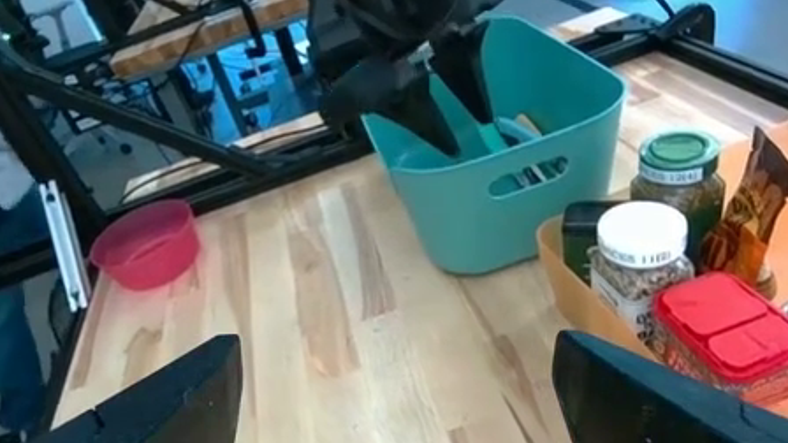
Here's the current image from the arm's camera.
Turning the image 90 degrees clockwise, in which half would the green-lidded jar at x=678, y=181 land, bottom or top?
Bottom.
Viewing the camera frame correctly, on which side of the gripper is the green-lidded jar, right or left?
Right.
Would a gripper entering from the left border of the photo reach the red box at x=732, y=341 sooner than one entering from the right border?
No.
